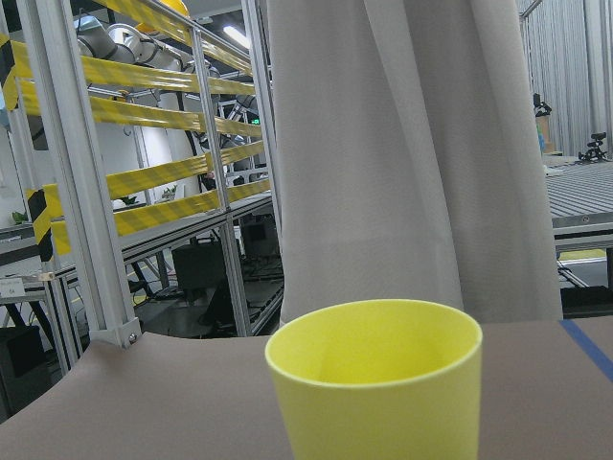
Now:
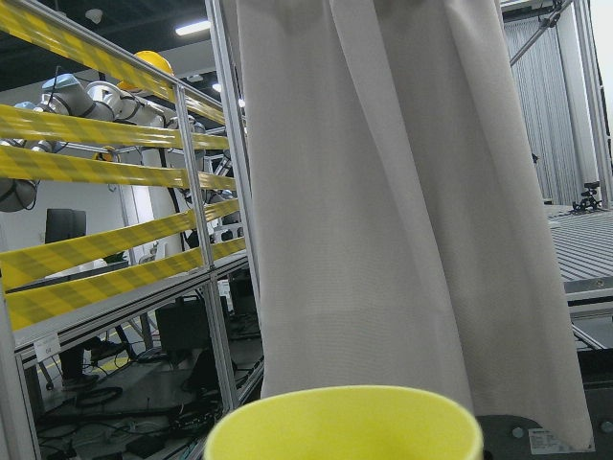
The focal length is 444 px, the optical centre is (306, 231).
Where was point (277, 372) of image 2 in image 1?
[296, 293]
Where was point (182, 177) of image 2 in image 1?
[199, 121]
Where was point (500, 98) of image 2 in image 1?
[506, 47]
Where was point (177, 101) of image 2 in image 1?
[194, 44]
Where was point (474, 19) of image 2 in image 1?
out of view
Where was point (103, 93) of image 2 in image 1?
[124, 36]
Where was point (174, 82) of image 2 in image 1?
[191, 25]
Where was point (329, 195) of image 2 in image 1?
[347, 135]
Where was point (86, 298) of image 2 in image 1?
[117, 231]
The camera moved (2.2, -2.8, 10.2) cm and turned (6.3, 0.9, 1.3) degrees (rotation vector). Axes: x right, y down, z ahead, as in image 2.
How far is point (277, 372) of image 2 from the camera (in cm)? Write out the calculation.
Match in image 1: (296, 293)
Lens distortion: small
Corrected for the turn = (296, 293) rotated by (-6.3, -0.9, -1.3) degrees = (291, 344)
Disparity in y = 344 - 372 = -28 px
Pixels from centre = 344 - 231 = 113 px
Depth = (focal length * move down - pixels from centre * move ahead) / disparity = (444 * (-2.8) - 113 * 10.2) / (-28) = (-1243.2 - 1152.6) / (-28) = -2395.8 / (-28) = 85.6 cm
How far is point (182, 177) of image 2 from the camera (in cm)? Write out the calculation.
Match in image 1: (199, 121)
Lens distortion: small
Corrected for the turn = (199, 121) rotated by (-6.3, -0.9, -1.3) degrees = (192, 174)
Disparity in x = 192 - 182 = 10 px
Pixels from centre = 192 - 306 = -114 px
Depth = (focal length * move right - pixels from centre * move ahead) / disparity = (444 * 2.2 - (-114) * 10.2) / 10 = (976.8 - (-1162.8)) / 10 = 2139.6 / 10 = 214.0 cm
